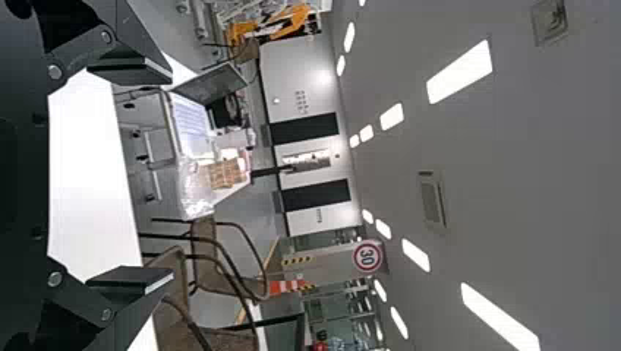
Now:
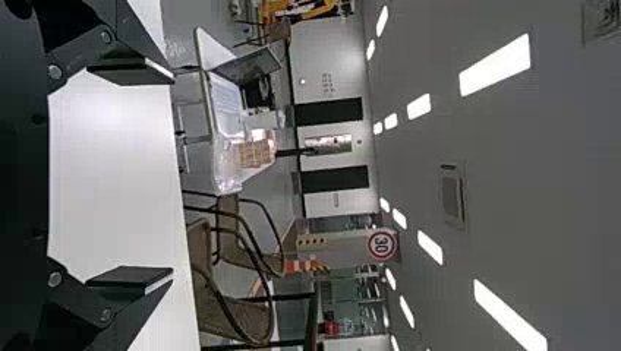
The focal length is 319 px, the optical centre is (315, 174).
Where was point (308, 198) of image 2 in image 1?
[290, 216]
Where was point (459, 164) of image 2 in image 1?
[436, 170]
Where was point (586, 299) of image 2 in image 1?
[569, 292]
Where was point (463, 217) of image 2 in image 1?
[444, 221]
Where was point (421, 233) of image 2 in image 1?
[405, 241]
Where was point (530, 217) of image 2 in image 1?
[508, 215]
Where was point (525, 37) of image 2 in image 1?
[484, 43]
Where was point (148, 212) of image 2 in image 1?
[91, 245]
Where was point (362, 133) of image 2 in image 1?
[339, 147]
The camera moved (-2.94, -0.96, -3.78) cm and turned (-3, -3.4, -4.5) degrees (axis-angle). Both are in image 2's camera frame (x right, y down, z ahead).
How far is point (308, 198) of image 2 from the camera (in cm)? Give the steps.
Same point in image 1: (290, 216)
Lens distortion: small
Without the rotation = (290, 216) rotated by (3, 3.4, 4.5) degrees = (307, 198)
Shift in x = 307 − 308 = -1 px, too small to triangulate
Estimated depth ≈ 1061.0 cm
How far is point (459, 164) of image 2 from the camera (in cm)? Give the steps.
Same point in image 1: (436, 170)
Lens distortion: small
Without the rotation = (436, 170) rotated by (3, 3.4, 4.5) degrees = (459, 163)
Shift in y = 163 − 164 = -1 px, too small to triangulate
Estimated depth ≈ 394.9 cm
